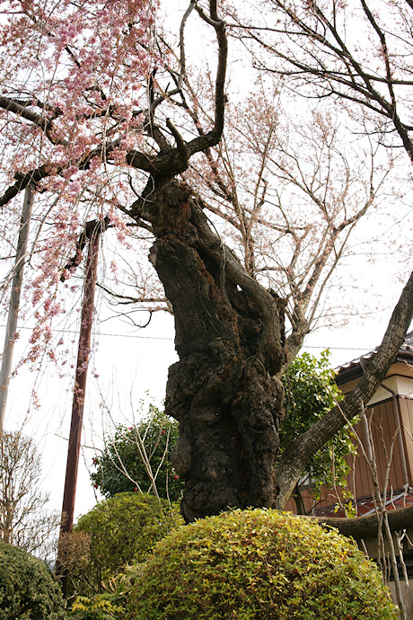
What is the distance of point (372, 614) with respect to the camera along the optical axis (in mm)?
2609

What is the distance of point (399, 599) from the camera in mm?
2791

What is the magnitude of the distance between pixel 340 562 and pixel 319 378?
4331 millimetres

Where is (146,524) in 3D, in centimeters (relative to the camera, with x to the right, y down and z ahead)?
(-64, 228, 546)

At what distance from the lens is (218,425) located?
4496 mm

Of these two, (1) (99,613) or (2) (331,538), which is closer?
(2) (331,538)

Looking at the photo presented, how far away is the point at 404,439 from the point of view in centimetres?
777

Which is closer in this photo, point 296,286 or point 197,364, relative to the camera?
point 197,364

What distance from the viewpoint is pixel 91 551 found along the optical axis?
5.55 m

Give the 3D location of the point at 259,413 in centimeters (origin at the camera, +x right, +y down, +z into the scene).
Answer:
(45, 88, 436)

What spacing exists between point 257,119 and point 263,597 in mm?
6758

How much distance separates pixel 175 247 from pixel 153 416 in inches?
170

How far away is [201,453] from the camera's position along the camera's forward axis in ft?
14.1

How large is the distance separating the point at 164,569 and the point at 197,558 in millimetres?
228

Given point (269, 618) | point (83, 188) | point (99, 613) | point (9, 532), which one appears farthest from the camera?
point (9, 532)

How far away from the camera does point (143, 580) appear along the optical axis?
118 inches

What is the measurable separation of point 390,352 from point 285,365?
107 cm

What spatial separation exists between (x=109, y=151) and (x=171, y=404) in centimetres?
224

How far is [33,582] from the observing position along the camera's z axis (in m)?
3.90

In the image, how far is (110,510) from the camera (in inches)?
225

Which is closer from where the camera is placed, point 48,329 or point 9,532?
point 48,329

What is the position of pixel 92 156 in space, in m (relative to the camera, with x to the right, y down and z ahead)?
(-0.86, -1.16, 3.89)

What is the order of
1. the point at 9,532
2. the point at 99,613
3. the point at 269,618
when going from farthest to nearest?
the point at 9,532, the point at 99,613, the point at 269,618
